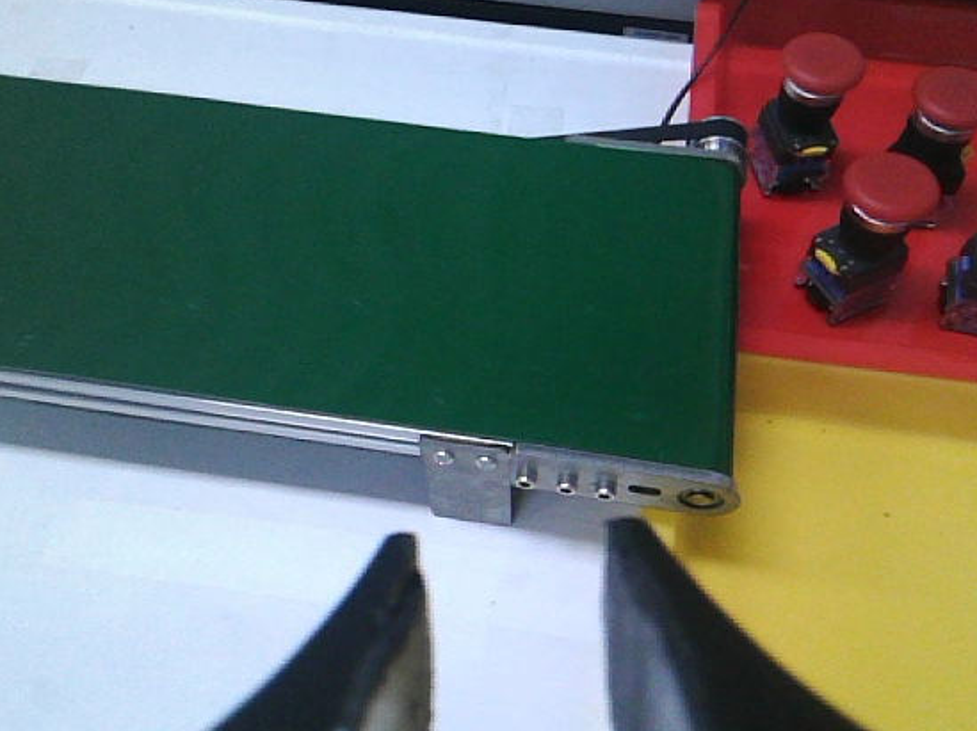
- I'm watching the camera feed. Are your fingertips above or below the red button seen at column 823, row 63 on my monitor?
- The fingertips appear below the red button seen at column 823, row 63 in the photo.
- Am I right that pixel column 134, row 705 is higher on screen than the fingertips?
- No.
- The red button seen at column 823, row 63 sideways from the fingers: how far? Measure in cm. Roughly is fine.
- The lateral move that lines the hand up with the red button seen at column 823, row 63 is 14 centimetres right.
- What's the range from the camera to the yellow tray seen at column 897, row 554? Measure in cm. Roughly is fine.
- Judging by eye, the yellow tray is 36 centimetres from the camera.
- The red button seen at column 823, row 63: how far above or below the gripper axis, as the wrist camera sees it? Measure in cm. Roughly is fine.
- In end-effector coordinates, the vertical delta from the gripper's pointing axis to the red button seen at column 823, row 63 is 5 centimetres up.
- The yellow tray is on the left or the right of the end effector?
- With respect to the fingers, the yellow tray is located on the right.
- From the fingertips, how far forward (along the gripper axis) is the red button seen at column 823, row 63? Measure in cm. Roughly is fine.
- The remaining forward travel before the fingers are even with the red button seen at column 823, row 63 is 33 centimetres.
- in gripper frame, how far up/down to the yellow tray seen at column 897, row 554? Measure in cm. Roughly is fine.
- For the arm to point straight at the yellow tray seen at column 897, row 554, its up/down shift in the gripper's own frame is 13 centimetres down.
